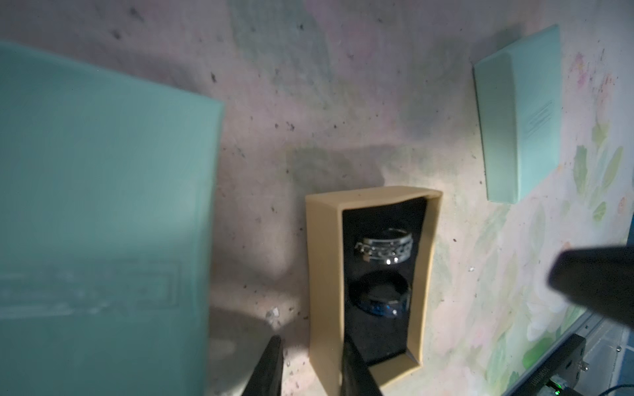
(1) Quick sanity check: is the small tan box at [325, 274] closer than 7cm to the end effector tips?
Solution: yes
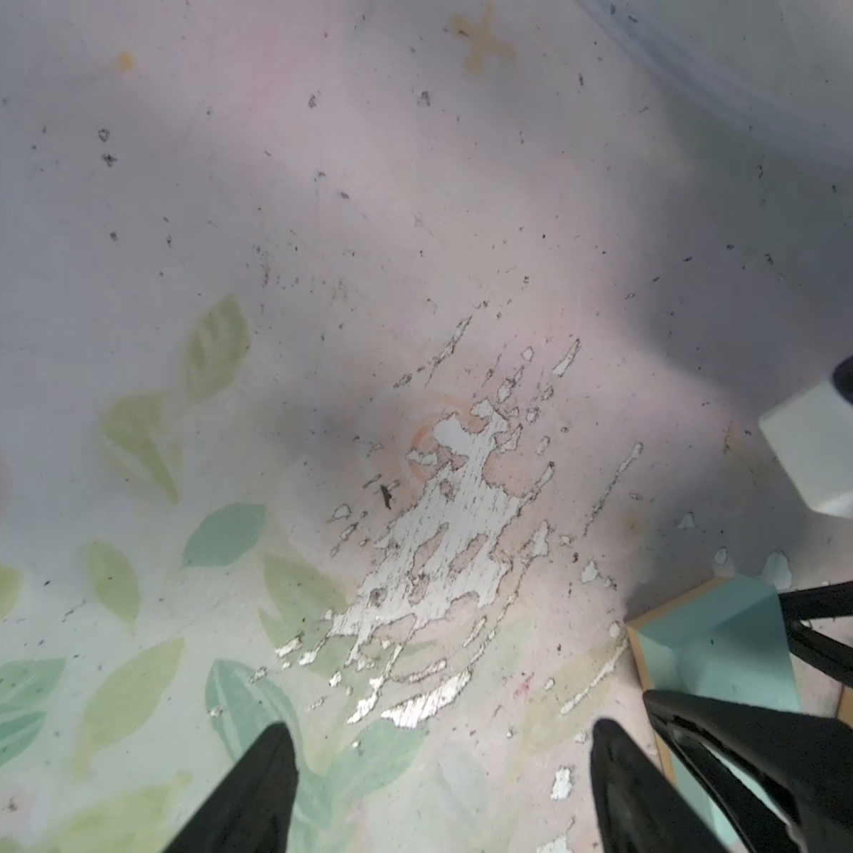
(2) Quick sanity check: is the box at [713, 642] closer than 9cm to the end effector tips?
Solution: no
